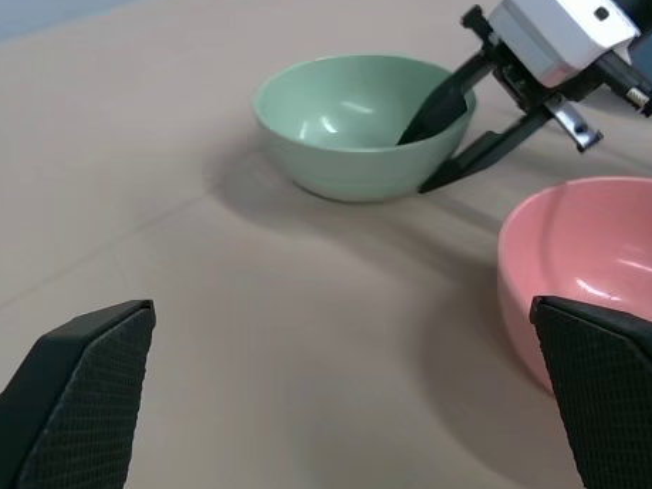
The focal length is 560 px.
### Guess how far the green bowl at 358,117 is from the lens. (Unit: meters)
The green bowl at 358,117 appears at a camera distance of 0.405 m.

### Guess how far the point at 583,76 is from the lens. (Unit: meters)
The point at 583,76 appears at a camera distance of 0.256 m.

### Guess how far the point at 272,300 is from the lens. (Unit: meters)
The point at 272,300 appears at a camera distance of 0.284 m.

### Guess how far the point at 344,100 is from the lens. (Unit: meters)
The point at 344,100 appears at a camera distance of 0.409 m.

